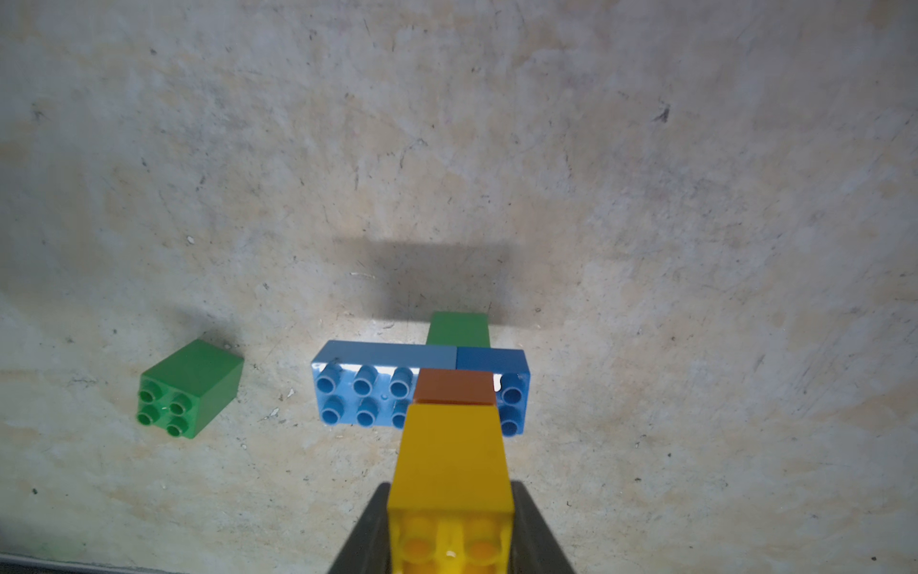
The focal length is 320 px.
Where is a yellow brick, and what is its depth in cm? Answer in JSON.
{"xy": [451, 499], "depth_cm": 8.1}
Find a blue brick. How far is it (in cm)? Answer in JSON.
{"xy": [365, 375], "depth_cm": 13.8}
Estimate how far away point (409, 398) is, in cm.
14.3
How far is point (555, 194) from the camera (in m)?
0.167
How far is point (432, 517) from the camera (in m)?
0.079
